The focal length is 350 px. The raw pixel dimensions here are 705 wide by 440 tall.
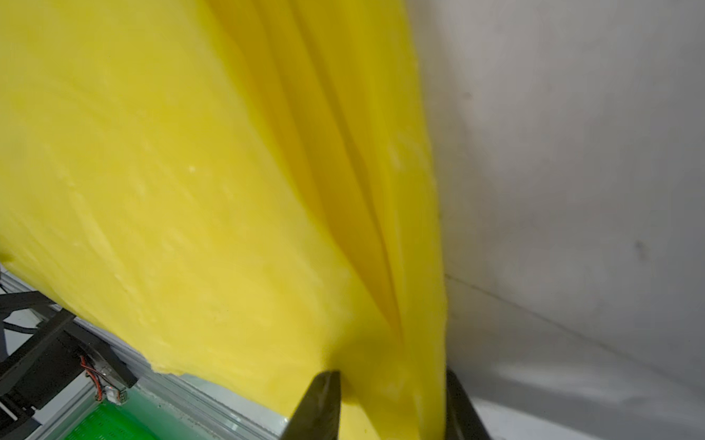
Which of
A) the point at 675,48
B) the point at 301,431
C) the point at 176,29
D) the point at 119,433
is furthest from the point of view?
the point at 119,433

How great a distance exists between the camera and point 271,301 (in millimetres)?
97

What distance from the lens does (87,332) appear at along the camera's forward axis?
408 millimetres

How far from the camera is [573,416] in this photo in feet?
0.260

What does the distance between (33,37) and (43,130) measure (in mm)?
32

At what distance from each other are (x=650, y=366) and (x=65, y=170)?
0.151m

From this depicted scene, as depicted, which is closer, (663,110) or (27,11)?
(663,110)

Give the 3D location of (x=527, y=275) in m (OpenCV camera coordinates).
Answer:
(0.033, 0.010, 0.064)

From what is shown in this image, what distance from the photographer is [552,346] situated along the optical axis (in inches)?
2.78

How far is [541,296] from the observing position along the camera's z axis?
0.065 m

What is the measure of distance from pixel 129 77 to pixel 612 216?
0.086 metres

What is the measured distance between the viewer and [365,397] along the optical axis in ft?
0.301

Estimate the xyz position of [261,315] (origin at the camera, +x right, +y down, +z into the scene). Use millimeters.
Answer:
(-25, 24, 104)

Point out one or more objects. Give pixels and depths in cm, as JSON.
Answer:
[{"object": "fabric", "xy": [111, 92], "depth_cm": 7.3}]

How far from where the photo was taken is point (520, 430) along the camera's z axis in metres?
0.094

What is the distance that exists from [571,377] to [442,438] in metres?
0.030

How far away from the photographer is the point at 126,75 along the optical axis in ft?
0.224

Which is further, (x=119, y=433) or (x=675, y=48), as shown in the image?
(x=119, y=433)
